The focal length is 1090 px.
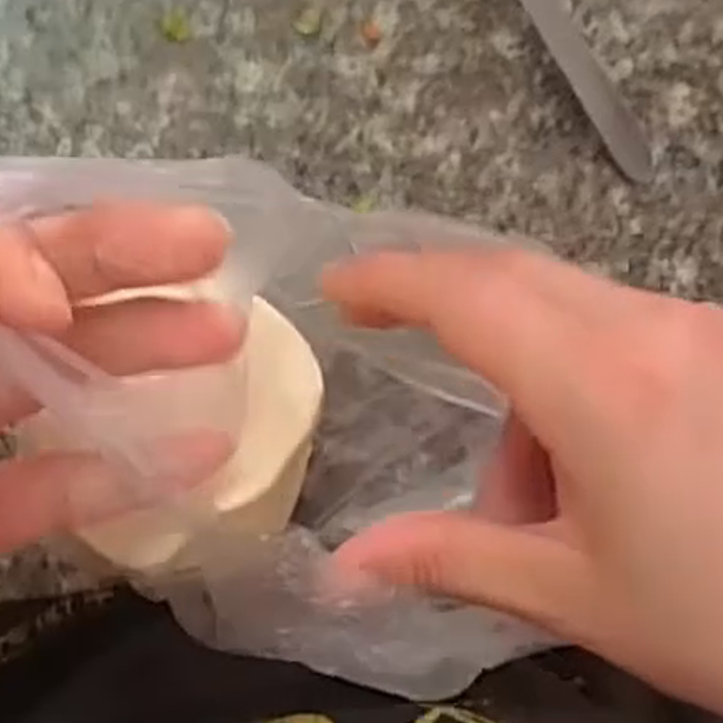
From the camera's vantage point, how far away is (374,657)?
23.1 centimetres

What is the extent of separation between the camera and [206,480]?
0.671 ft

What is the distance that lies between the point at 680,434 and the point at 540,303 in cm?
3.7

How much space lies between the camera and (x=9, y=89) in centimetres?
30.6

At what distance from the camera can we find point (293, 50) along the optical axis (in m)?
0.32

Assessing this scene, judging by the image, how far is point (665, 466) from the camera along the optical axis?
7.95 inches

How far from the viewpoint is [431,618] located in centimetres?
24.7

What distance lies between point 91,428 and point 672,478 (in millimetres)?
105

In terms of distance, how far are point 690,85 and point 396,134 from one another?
9.3 centimetres

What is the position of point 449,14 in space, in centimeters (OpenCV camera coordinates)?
(2.6, -10.3, 32.8)

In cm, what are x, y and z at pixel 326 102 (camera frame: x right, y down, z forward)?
(-1.1, -7.6, 32.0)

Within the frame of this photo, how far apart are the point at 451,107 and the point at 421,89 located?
0.034 feet

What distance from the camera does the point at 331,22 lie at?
32.2 centimetres

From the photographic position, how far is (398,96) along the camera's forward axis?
0.32 meters

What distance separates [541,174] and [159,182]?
171 mm

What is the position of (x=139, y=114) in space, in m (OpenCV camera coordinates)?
(-0.064, -0.071, 0.311)

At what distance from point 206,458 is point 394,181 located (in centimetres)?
14.3

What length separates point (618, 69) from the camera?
335 mm
